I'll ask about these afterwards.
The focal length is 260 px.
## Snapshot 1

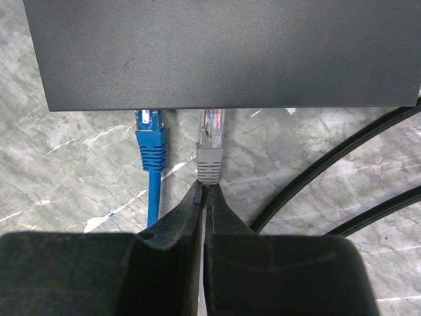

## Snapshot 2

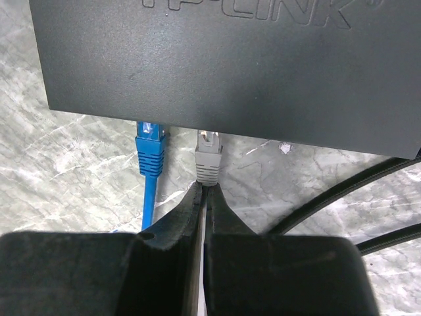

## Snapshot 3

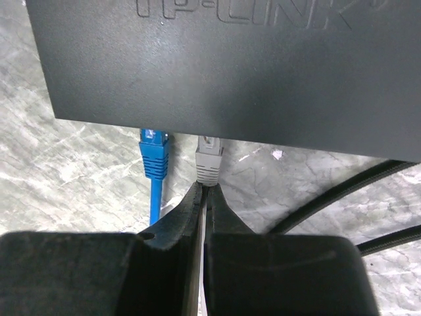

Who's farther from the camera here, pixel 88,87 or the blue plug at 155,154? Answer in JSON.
{"result": "blue plug at 155,154"}
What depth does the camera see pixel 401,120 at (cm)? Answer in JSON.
{"result_cm": 9.7}
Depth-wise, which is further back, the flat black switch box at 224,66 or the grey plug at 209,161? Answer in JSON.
{"result": "grey plug"}
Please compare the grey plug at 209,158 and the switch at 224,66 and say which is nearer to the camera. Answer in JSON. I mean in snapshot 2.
{"result": "switch"}
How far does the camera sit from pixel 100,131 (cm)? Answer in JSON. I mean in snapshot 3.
{"result_cm": 14.8}
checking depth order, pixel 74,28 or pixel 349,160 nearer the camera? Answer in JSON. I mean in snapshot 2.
{"result": "pixel 74,28"}
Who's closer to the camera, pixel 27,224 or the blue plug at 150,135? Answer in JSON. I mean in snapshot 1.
{"result": "blue plug at 150,135"}
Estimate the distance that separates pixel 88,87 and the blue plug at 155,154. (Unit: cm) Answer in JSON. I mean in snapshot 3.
{"result_cm": 4.4}
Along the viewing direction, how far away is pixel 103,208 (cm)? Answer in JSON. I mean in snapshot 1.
{"result_cm": 16.2}
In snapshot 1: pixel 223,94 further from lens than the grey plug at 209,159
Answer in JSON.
{"result": false}
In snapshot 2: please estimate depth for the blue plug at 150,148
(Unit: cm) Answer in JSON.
{"result_cm": 13.1}
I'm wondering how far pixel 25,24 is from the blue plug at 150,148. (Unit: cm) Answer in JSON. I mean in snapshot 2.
{"result_cm": 8.5}
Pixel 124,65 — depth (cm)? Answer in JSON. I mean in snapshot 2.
{"result_cm": 10.3}
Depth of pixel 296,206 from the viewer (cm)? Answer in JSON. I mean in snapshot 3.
{"result_cm": 15.1}
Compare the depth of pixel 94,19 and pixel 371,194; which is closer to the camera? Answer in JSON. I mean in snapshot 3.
{"result": "pixel 94,19"}
